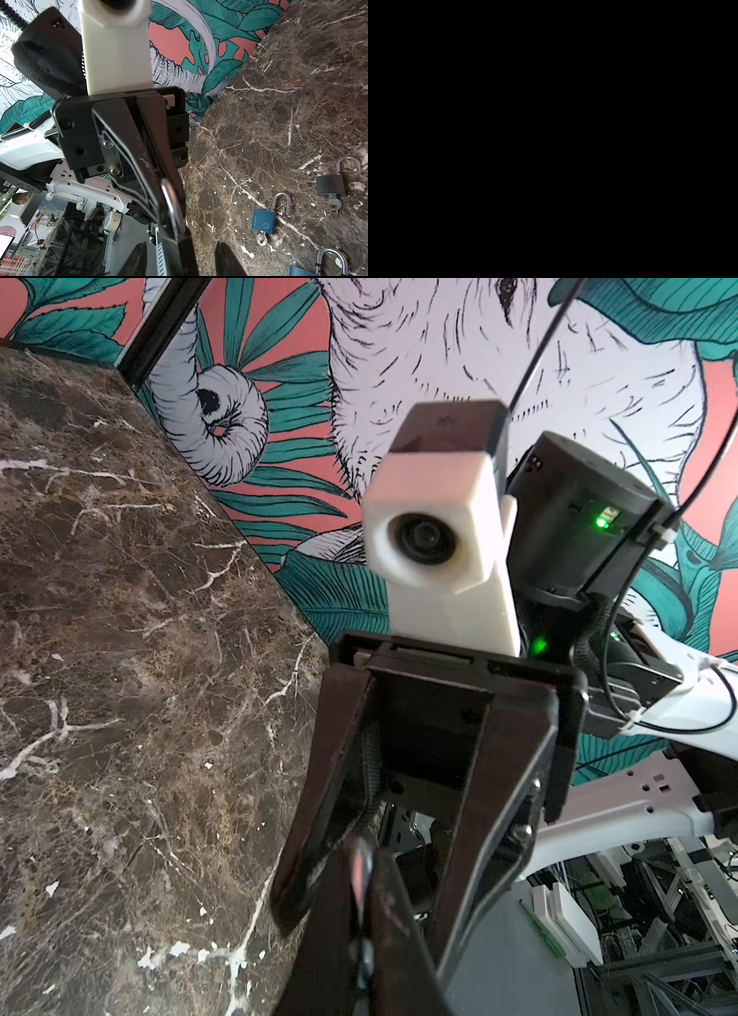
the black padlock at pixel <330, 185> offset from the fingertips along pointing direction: 0.142 meters
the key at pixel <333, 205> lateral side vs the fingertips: right
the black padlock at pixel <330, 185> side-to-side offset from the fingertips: right: 0.226 meters
